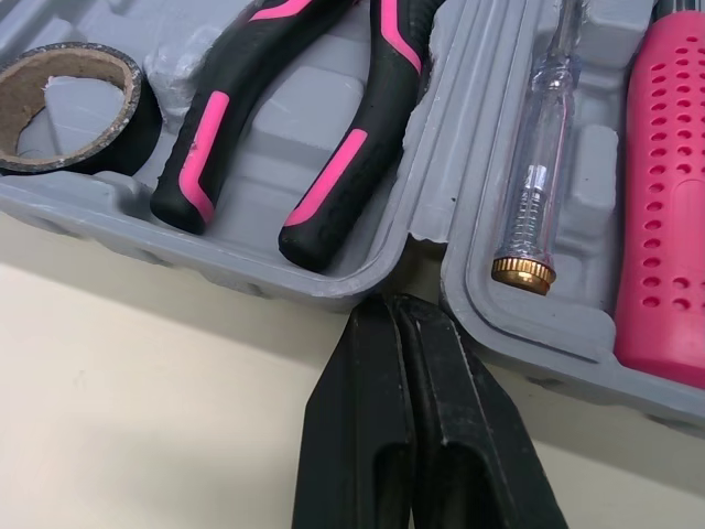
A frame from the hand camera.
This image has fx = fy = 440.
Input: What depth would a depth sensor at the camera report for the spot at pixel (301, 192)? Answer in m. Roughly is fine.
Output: 0.11 metres.
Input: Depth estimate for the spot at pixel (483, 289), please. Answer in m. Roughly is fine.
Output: The camera is 0.08 metres from the spot at pixel (483, 289).
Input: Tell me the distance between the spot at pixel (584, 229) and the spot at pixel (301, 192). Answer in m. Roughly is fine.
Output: Looks like 0.07 metres.
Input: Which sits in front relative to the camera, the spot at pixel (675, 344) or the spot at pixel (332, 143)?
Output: That would be the spot at pixel (675, 344).
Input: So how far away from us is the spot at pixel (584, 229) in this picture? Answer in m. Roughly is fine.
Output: The spot at pixel (584, 229) sits about 0.10 metres away.
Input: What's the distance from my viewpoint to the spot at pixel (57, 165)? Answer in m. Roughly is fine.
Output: Its depth is about 0.10 metres.
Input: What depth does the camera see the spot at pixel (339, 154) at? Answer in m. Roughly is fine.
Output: Roughly 0.10 metres from the viewpoint.
